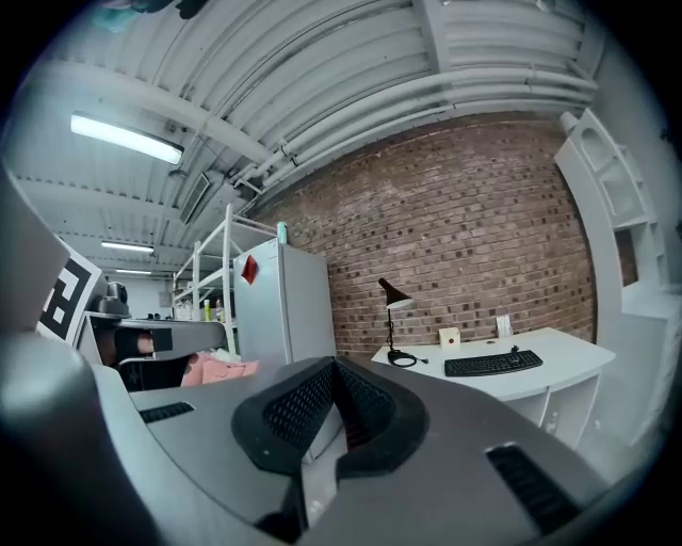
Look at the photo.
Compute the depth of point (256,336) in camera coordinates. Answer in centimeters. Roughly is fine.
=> 89cm.
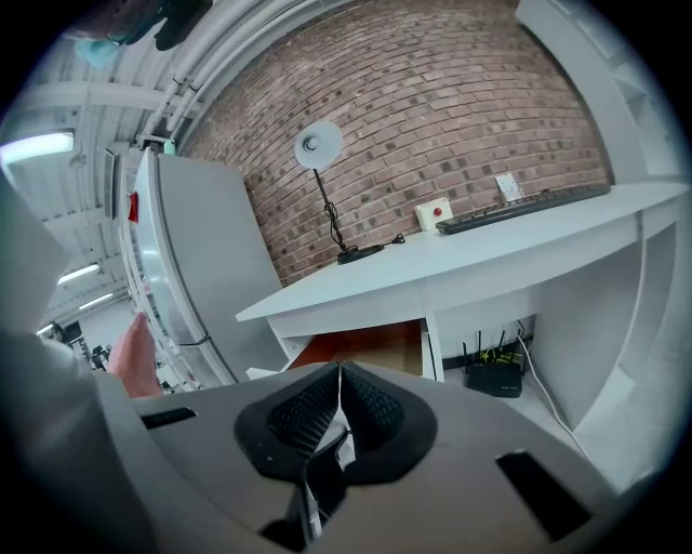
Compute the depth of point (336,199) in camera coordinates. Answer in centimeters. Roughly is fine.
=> 72cm.
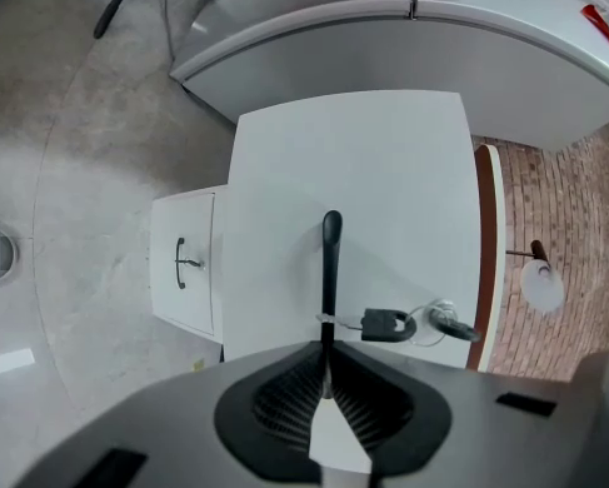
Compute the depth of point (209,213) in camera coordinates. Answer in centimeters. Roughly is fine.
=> 37cm.
